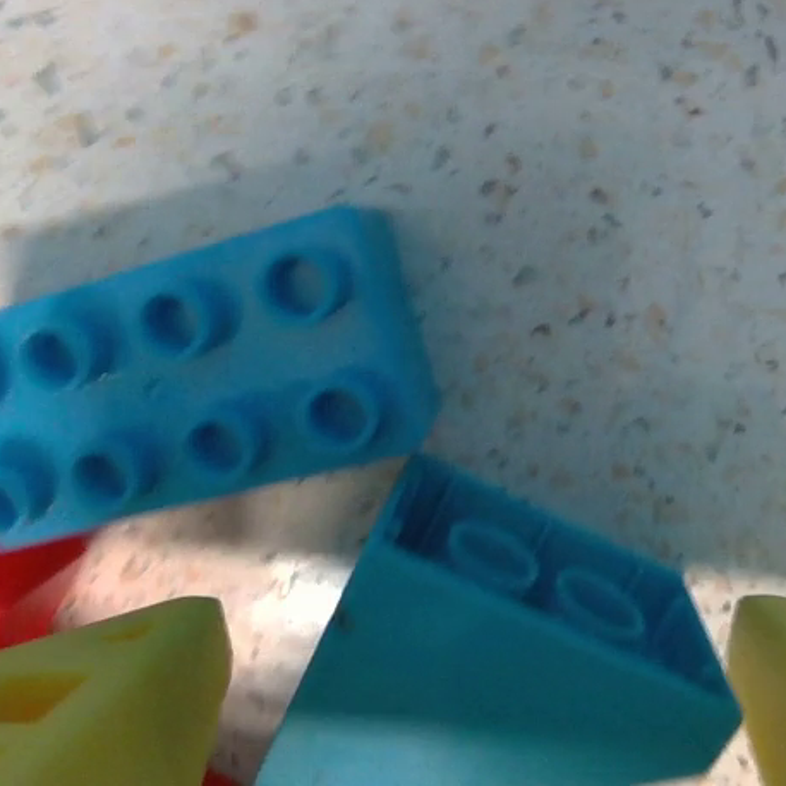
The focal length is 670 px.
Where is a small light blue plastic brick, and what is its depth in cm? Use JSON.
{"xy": [249, 361], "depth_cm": 8.4}
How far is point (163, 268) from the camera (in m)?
0.08
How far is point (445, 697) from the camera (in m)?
0.08
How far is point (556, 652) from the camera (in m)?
0.08
